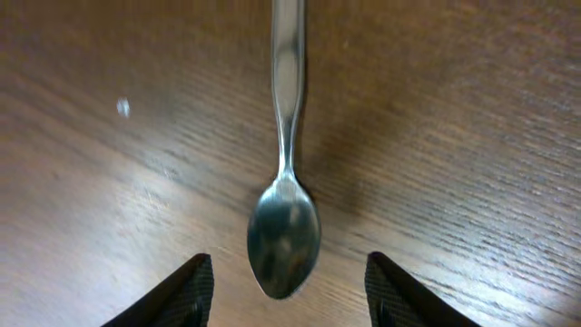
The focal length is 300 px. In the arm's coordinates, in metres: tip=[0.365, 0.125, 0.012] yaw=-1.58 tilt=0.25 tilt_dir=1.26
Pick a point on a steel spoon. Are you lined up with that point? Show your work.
Steel spoon: at (285, 231)
Going straight down, the gripper lands at: (296, 246)
Error right in the picture ≈ -0.004 m
Error up in the picture ≈ 0.005 m
Picture right, in the arm's axes = (cos(yaw), sin(yaw)) = (cos(-1.58), sin(-1.58)) = (-0.009, -1.000)
Picture up, in the arm's axes = (-sin(yaw), cos(yaw)) = (1.000, -0.009)
Move = error right · picture right + error up · picture up = -0.004 · (-0.009, -1.000) + 0.005 · (1.000, -0.009) = (0.005, 0.004) m
Goal = tip + move = (0.365, 0.125) + (0.005, 0.004) = (0.370, 0.129) m
Length of the move = √(0.005² + 0.004²) = 0.006 m
Lined up (within 0.02 m)? 0.006 < 0.02, so yes
